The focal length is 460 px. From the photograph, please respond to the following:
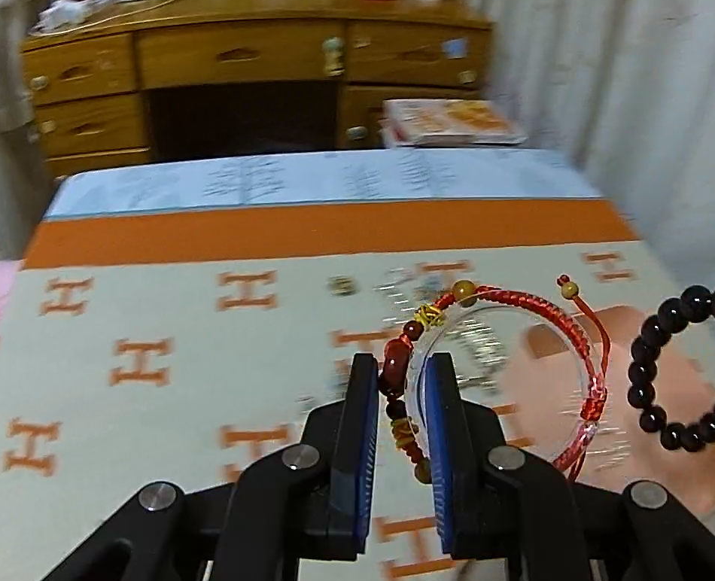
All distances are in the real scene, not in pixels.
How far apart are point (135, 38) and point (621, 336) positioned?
1.085m

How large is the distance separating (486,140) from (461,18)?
0.348 metres

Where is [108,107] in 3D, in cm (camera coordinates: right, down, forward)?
(-62.7, -43.5, 96.5)

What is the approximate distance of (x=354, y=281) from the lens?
0.392m

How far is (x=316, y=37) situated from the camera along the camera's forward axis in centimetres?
91.8

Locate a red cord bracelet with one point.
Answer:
(517, 303)

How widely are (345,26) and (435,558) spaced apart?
3.284ft

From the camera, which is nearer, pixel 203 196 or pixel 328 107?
pixel 203 196

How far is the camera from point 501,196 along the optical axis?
49.7 cm

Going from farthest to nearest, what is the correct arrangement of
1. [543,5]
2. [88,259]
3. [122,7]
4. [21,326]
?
1. [122,7]
2. [543,5]
3. [88,259]
4. [21,326]

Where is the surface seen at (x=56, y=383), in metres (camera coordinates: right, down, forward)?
(-0.233, 0.076, 0.299)

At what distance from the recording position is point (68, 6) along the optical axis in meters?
0.838

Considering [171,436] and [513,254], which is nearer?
[171,436]

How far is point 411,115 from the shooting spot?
85.3 centimetres

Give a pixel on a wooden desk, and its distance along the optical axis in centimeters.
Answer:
[246,66], 94.7 centimeters

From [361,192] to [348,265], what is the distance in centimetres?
11.9

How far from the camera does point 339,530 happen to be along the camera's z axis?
0.230 feet

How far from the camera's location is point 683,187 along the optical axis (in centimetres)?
44.2

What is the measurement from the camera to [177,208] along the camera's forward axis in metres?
0.455
